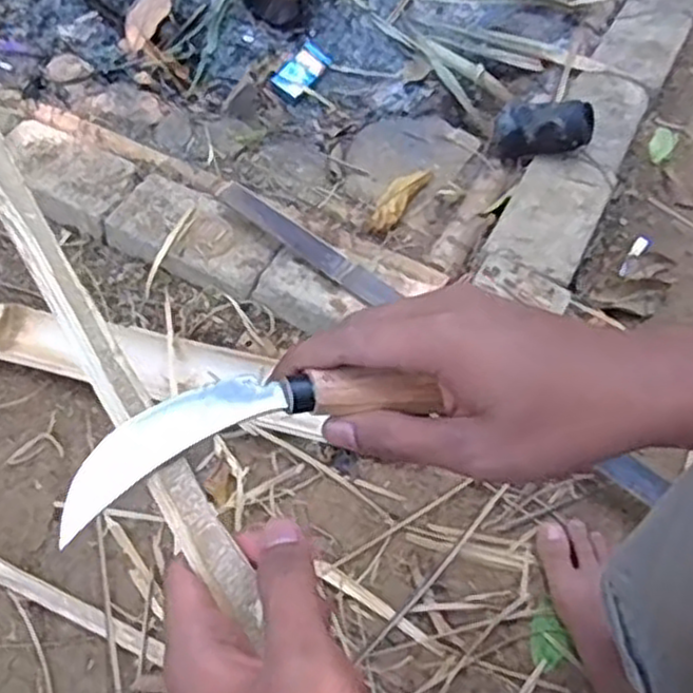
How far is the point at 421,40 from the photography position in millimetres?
1325

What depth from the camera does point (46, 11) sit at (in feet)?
4.347

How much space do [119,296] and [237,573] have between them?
27.66 inches

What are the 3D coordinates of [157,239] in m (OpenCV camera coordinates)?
(-0.235, -0.131, 0.942)

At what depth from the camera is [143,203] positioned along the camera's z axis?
969mm

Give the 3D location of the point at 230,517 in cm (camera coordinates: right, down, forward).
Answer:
(-12.5, 17.6, 81.5)

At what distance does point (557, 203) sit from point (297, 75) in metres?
0.490

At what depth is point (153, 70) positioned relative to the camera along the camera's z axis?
1.209m

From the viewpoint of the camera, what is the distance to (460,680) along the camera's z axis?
2.484ft

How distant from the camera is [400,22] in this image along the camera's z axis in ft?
4.443

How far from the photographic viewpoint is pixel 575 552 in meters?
0.828

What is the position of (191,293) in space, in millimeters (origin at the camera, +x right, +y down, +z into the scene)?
(-192, -64, 937)

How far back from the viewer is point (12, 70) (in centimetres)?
113.4

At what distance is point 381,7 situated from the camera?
1354 millimetres

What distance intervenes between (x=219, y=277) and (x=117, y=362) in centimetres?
61.3

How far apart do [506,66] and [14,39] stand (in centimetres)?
80.6

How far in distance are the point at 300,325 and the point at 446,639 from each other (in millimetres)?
365
